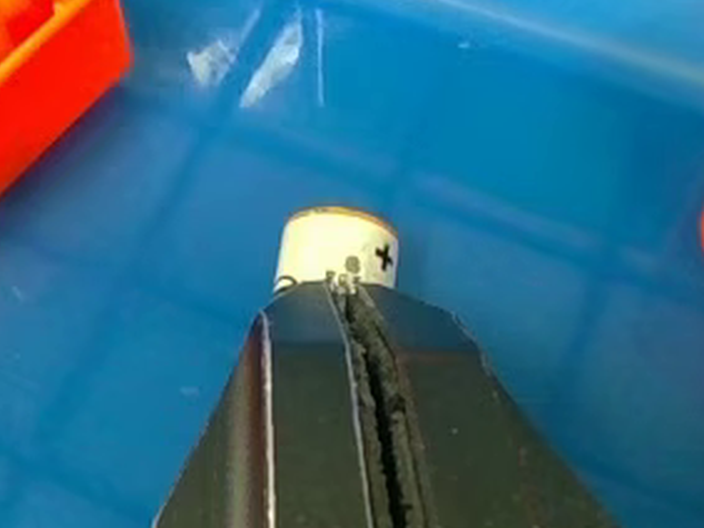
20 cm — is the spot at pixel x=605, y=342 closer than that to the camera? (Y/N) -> Y
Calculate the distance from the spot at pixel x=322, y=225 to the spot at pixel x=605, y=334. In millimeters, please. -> 37 mm
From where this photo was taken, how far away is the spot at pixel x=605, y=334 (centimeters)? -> 12.6 cm
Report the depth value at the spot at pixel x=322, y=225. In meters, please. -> 0.125 m
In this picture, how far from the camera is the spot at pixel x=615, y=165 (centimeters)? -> 13.5 cm
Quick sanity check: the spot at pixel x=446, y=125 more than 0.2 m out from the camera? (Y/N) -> N
